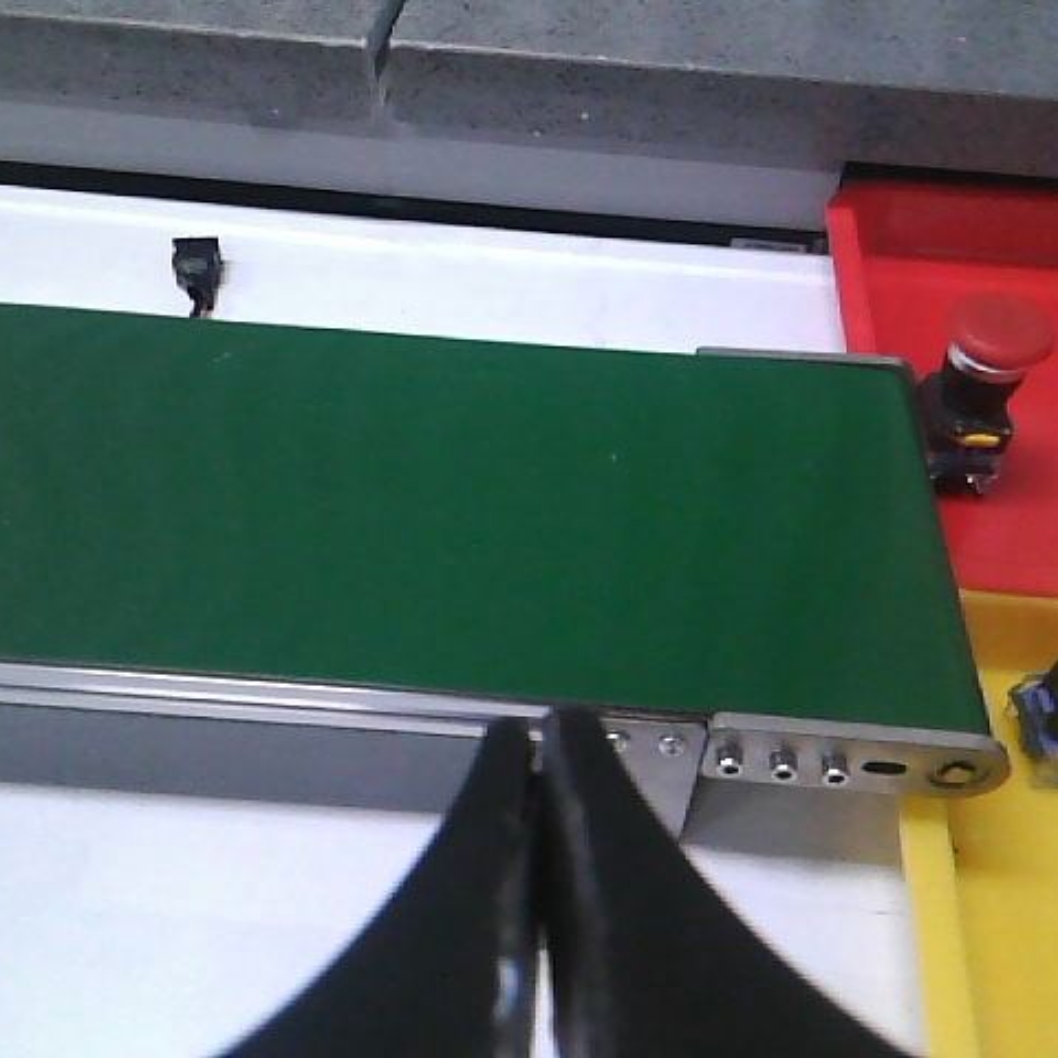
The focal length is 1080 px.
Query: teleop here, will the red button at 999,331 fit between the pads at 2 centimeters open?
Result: no
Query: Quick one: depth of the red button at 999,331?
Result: Looking through the camera, the red button at 999,331 is about 39.3 centimeters away.
